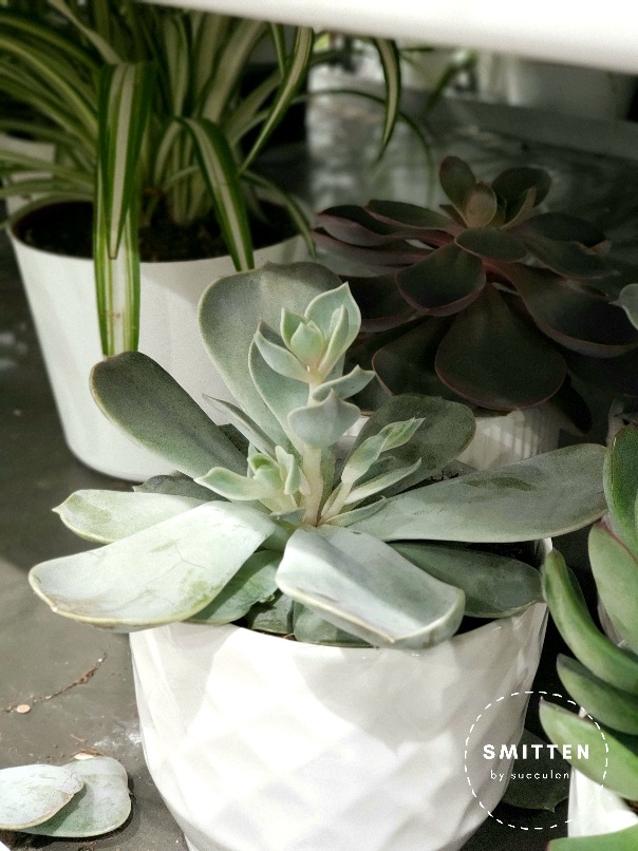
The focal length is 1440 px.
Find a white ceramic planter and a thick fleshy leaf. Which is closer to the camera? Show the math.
White ceramic planter: at (157, 340), depth ≈ 64.3 cm
Thick fleshy leaf: at (500, 500), depth ≈ 43.3 cm
Depths: 43.3 < 64.3
Answer: thick fleshy leaf
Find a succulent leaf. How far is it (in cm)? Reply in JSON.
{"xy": [368, 588], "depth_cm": 39.4}
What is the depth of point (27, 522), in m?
0.66
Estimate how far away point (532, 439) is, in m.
0.56
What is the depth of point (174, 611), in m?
0.39
